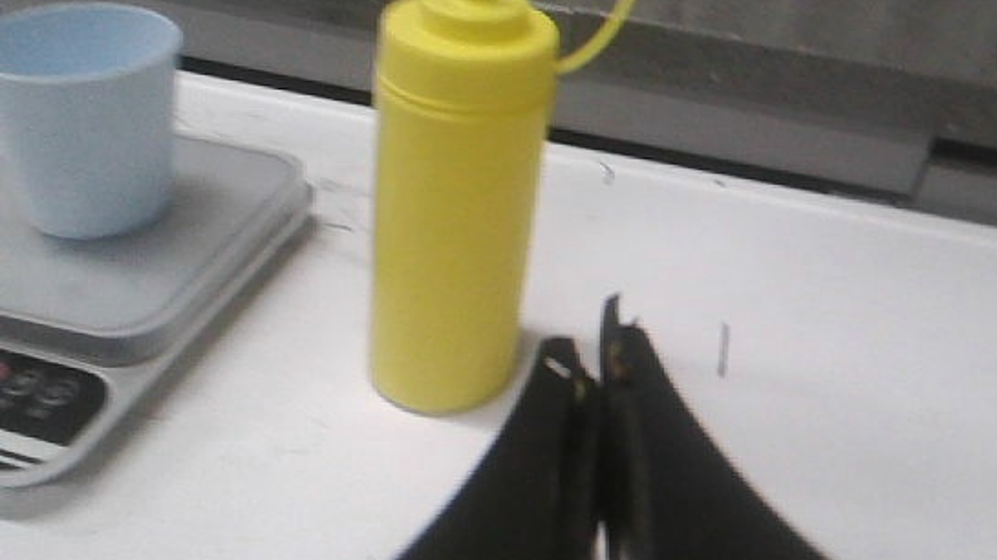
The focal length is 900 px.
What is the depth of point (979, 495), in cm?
36.6
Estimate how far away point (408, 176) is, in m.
0.32
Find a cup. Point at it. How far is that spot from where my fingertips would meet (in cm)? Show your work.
Where the fingertips would meet: pixel (603, 403), depth ~ 11.7 cm
Cup: pixel (116, 141), depth ~ 35.9 cm
Forward = object depth - fingertip depth = 35.9 - 11.7 = 24.2 cm
Right of the fingertips ~ -18.6 cm
Down from the fingertips ~ -3.8 cm
Distance = sqrt(forward**2 + right**2 + down**2) = sqrt(24.2**2 + (-18.6)**2 + (-3.8)**2) = 30.8 cm
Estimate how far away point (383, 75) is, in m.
0.32
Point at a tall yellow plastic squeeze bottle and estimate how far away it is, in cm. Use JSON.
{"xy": [469, 66], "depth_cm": 30.3}
